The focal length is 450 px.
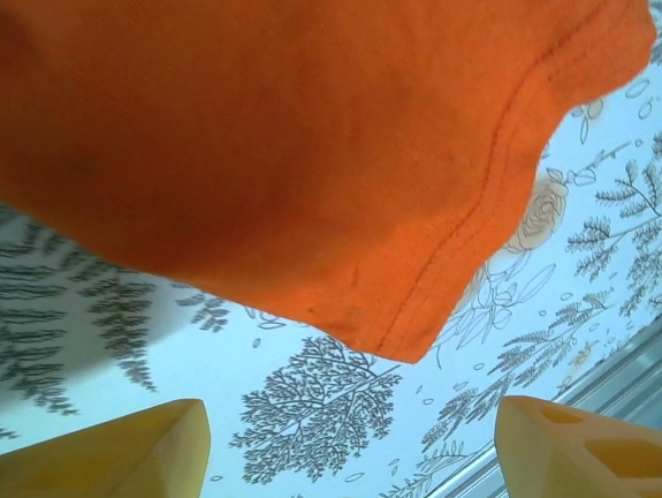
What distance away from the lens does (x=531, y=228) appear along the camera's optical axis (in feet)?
0.503

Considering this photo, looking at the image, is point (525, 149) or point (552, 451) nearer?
point (552, 451)

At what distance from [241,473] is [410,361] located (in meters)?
0.065

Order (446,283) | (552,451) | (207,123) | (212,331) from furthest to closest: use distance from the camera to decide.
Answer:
(446,283)
(212,331)
(207,123)
(552,451)

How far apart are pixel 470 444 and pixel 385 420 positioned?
0.060 meters

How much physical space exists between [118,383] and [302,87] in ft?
0.269

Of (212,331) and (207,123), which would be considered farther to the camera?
(212,331)

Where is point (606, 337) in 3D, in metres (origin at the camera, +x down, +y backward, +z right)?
(0.043, -0.212, 0.134)

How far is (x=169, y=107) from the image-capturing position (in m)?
0.086

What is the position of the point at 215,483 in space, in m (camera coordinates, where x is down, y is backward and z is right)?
(0.072, -0.138, -0.036)

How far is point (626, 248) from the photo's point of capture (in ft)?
0.613

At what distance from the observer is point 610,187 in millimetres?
163

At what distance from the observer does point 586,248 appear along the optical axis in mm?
173

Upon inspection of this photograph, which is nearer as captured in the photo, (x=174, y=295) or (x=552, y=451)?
(x=552, y=451)

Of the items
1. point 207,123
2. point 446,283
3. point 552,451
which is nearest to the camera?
point 552,451

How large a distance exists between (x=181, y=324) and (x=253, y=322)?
1.8cm

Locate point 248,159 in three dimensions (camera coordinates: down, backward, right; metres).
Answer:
(-0.019, -0.096, -0.018)

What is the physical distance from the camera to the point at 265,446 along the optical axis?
0.141 m

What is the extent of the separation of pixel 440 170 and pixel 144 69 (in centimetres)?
7.4

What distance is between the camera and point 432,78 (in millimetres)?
108

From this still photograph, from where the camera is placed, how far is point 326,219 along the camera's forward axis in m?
0.110

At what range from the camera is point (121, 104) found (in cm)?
8.3

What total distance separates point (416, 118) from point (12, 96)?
8.1cm
